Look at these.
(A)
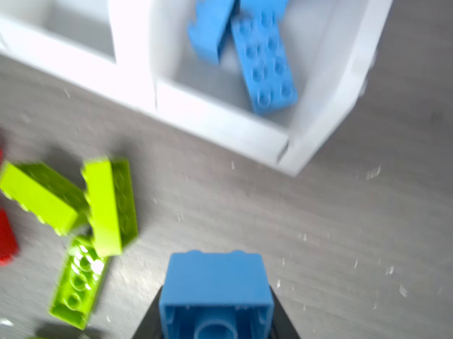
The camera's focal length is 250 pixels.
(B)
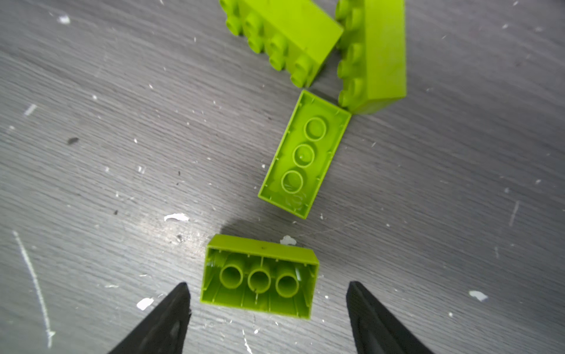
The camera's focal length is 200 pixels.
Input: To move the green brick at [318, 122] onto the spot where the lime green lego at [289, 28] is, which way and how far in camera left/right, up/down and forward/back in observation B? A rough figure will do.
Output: 20 millimetres left, 36 millimetres up, 24 millimetres back
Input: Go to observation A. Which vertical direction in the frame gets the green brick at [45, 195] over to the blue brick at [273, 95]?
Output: up
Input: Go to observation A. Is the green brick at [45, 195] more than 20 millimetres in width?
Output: yep
